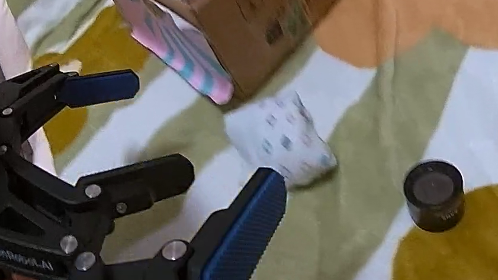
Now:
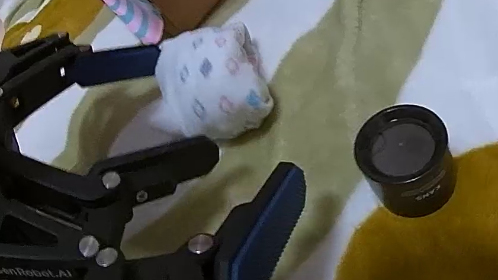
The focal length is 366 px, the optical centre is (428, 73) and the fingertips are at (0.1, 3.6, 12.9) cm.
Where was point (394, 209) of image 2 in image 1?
[424, 226]
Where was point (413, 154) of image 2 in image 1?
[440, 190]
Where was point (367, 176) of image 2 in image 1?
[410, 203]
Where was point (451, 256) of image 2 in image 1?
[464, 255]
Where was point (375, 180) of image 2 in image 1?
[416, 206]
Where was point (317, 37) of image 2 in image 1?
[363, 108]
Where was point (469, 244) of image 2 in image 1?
[475, 247]
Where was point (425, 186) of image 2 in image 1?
[448, 211]
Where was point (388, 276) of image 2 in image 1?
[426, 269]
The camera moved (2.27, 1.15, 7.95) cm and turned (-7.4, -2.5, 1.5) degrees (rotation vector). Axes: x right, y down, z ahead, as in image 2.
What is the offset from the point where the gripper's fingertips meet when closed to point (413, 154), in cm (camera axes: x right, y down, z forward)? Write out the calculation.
Match in image 1: (440, 190)
Lens distortion: small
With the camera's turn undone = (440, 190) rotated by (7.4, 2.5, -1.5) degrees = (458, 139)
Parallax in x = 458 − 413 = 45 px
Pixels from centre = 458 − 428 = 30 px
Depth = (focal length × move right − pixels from centre × move ahead) ÷ parallax = (366 × 2.27 − 30 × 7.95) ÷ 45 = (830.82 − 238.5) ÷ 45 = 592.32 ÷ 45 = 13.2 cm
Right of the camera = (x − centre x) × depth ÷ focal length = (413 − 428) × 13.2 ÷ 366 = -0.5 cm
Down from the camera = (y − centre y) × depth ÷ focal length = (154 − 73) × 13.2 ÷ 366 = 2.9 cm
From the fingertips = (right, down, depth) − fingertips = (-0.5, 2.9, 13.2) − (0.1, 3.6, 12.9) = (-0.6, -0.7, 0.3) cm
Between the fingers? yes
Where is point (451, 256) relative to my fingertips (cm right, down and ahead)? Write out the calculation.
Match in image 1: (464, 255)
Lens distortion: too large to triangulate
Depth by eye ≈ 11.8 cm
Right of the camera ≈ 0.8 cm
Down from the camera ≈ 6.5 cm
From the fingertips = (right, down, depth) − fingertips = (0.8, 6.5, 11.8) − (0.1, 3.6, 12.9) = (0.7, 2.9, -1.1) cm
Between the fingers? no
